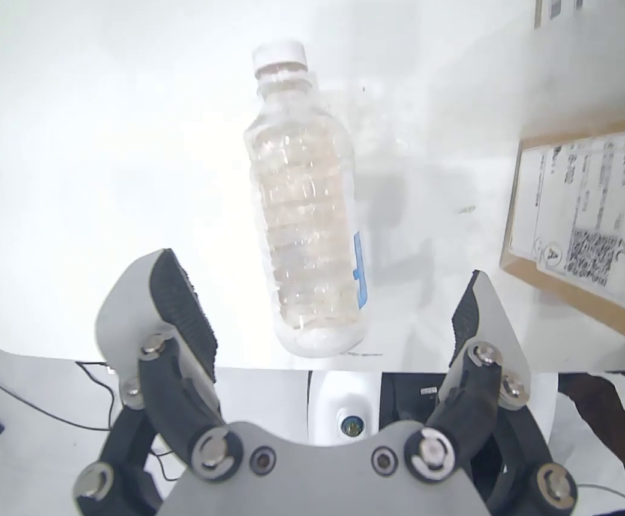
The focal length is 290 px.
depth of the bottle near 308,209 (mm):
156
depth of the surface at 415,66 (mm):
186
depth of the surface at 570,292 (mm):
154
depth of the surface at 443,146 (mm):
200
